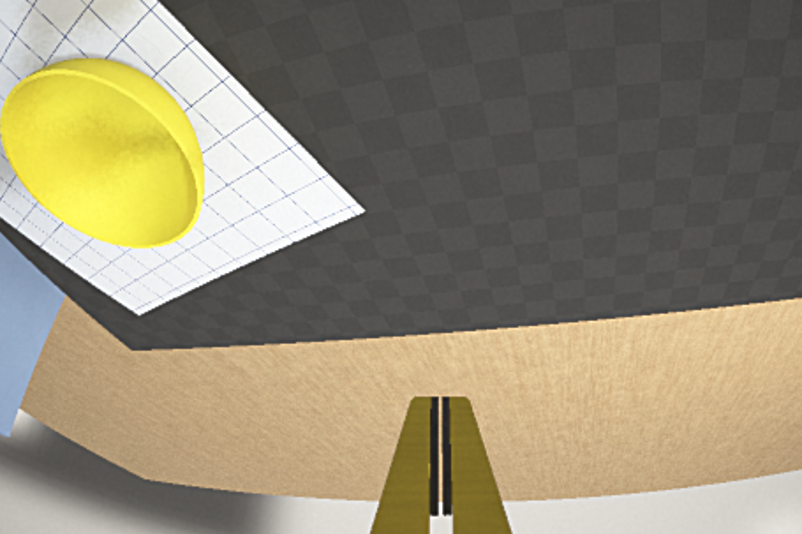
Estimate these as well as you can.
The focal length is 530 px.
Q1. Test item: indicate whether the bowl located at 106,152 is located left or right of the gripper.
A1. Left

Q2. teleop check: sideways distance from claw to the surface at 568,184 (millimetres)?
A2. Right: 86 millimeters

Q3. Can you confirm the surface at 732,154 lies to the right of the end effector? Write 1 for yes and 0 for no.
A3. 1

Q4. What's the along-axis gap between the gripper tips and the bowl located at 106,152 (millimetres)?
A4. Around 238 millimeters

